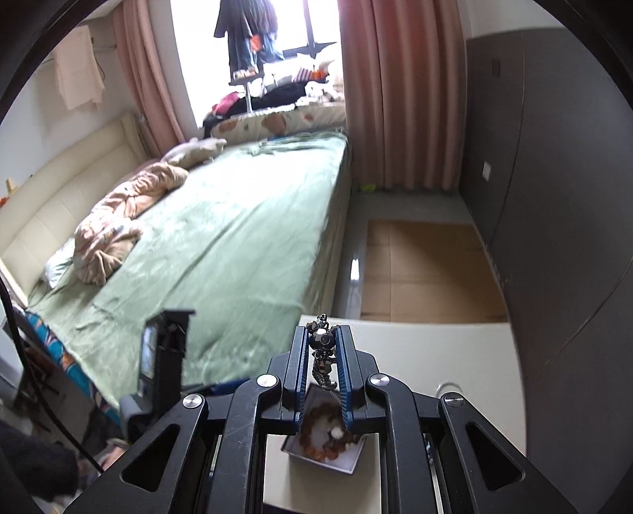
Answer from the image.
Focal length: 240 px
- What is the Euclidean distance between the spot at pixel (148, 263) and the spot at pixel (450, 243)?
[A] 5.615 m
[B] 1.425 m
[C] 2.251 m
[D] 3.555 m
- B
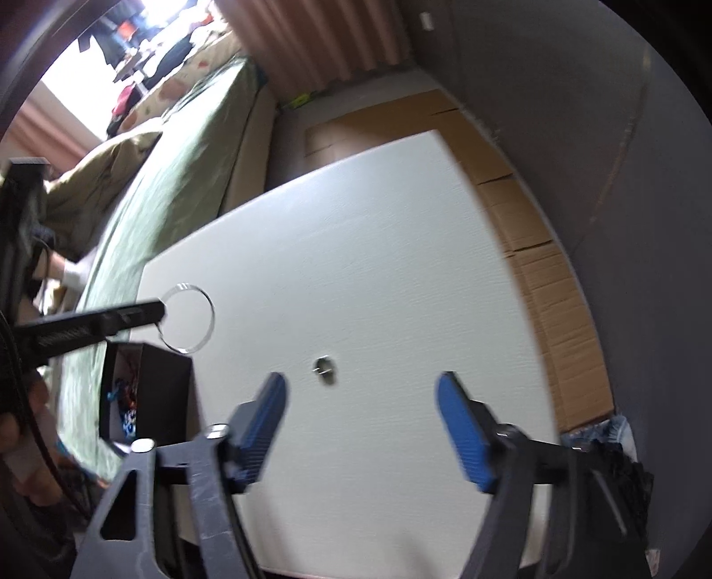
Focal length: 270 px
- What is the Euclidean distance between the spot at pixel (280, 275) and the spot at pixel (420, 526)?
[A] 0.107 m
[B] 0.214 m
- B
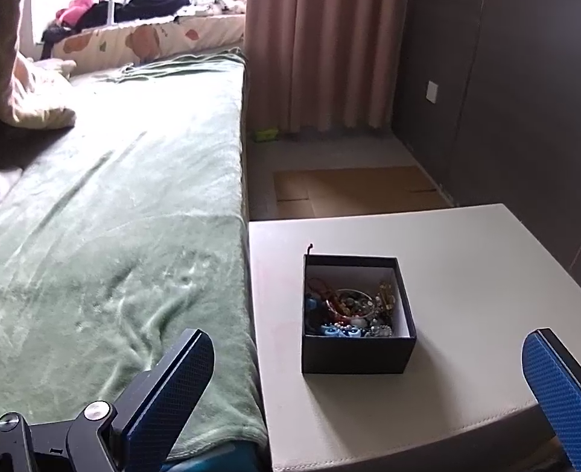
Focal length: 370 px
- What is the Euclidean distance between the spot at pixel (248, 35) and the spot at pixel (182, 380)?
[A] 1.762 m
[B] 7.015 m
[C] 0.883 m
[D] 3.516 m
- A
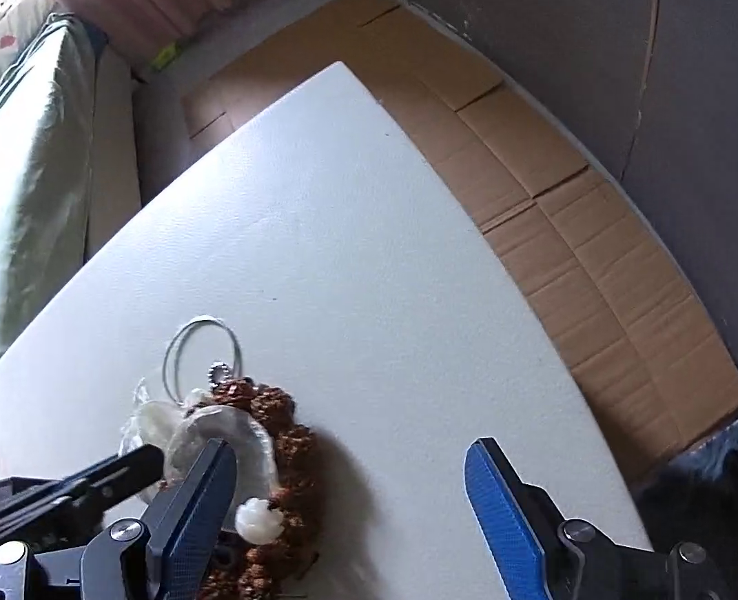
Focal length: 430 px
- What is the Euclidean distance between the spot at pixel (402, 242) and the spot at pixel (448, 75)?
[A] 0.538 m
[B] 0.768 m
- B
